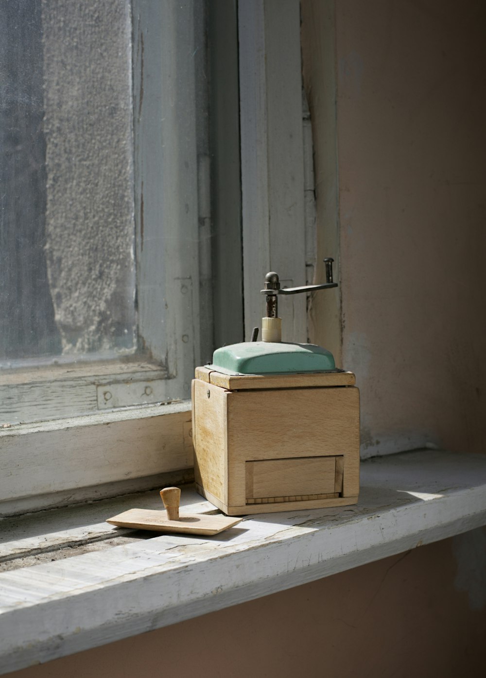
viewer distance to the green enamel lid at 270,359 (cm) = 89
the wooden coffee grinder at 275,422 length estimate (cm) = 20
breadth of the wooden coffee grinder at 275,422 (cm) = 14
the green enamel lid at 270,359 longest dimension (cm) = 10
